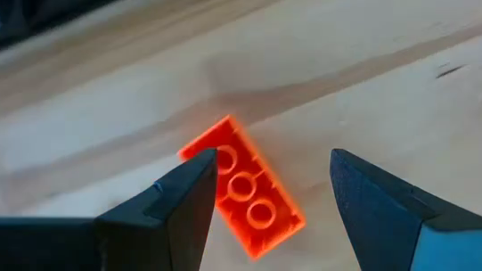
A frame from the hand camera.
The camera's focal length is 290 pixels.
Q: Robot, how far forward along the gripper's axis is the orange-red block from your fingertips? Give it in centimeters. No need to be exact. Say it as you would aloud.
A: two centimetres
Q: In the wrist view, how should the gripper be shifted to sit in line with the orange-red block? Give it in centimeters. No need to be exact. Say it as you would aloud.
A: one centimetre to the left, then three centimetres down
